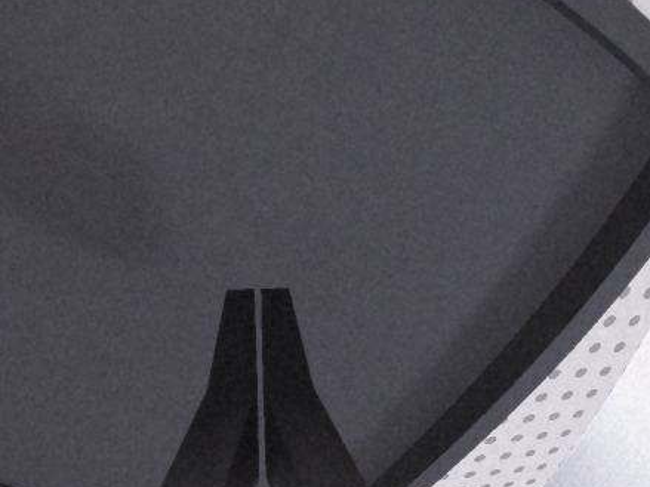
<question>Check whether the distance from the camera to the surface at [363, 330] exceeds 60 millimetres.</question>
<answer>yes</answer>
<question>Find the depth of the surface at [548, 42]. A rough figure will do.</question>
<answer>~87 millimetres</answer>
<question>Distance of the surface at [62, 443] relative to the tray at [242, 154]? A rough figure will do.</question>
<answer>~104 millimetres</answer>
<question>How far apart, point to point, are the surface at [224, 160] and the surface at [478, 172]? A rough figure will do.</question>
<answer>~49 millimetres</answer>
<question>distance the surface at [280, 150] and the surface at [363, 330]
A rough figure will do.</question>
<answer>~48 millimetres</answer>
